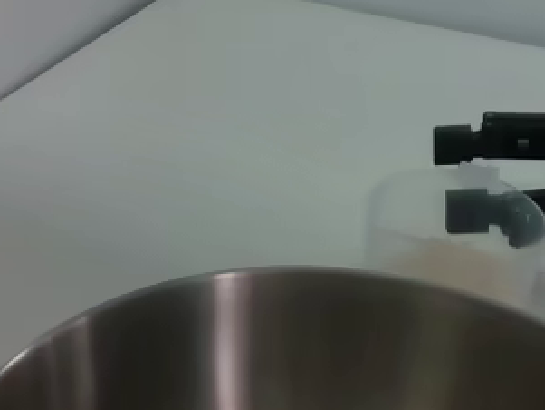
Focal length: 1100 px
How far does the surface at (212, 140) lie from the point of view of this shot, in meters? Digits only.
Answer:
0.649
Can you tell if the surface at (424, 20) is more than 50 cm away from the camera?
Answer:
yep
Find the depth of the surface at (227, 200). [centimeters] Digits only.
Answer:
58.9
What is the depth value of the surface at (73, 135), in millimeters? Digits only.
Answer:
642
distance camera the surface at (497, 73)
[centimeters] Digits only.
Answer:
76.4
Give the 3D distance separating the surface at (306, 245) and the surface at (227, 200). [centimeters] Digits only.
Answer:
5.8
